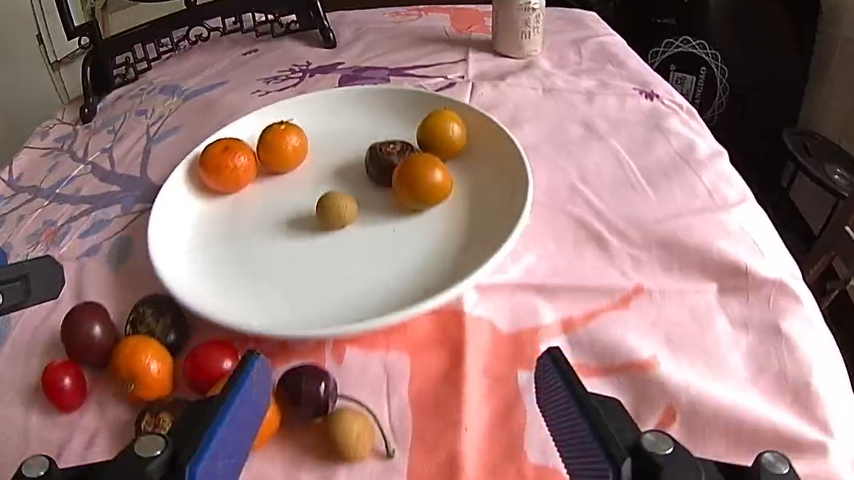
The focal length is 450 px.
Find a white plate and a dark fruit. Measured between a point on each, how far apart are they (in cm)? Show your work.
White plate: pixel (268, 289), depth ≈ 25.3 cm
Dark fruit: pixel (388, 161), depth ≈ 30.2 cm
Gap in the image plane ≈ 10.8 cm
Depth gap = 30.2 - 25.3 = 4.9 cm
Straight-line distance = sqrt(gap in the image plane^2 + depth gap^2) = sqrt(10.8^2 + 4.9^2) = 11.9 cm
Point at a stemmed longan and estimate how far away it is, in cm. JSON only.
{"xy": [349, 434], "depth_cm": 17.5}
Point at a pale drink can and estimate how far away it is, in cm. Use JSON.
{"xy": [519, 19], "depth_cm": 46.7}
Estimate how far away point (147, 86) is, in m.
0.538
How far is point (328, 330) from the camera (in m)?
0.195
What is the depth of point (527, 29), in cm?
47.6
